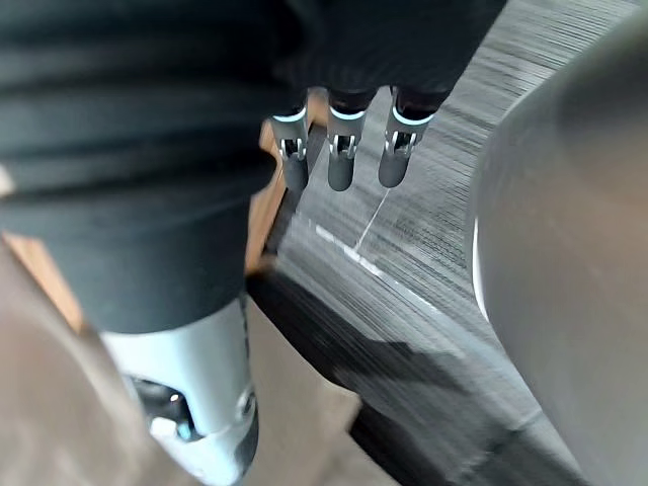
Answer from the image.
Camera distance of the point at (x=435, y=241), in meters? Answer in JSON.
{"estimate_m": 0.589}

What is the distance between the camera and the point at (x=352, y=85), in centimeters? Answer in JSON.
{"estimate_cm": 6.9}

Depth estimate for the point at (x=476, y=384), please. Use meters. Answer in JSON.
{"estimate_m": 0.576}

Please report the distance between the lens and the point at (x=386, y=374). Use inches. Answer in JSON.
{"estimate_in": 26.5}

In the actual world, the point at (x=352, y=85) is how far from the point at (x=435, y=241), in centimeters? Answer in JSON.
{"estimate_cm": 56.6}

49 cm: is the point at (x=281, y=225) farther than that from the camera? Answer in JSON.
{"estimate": true}

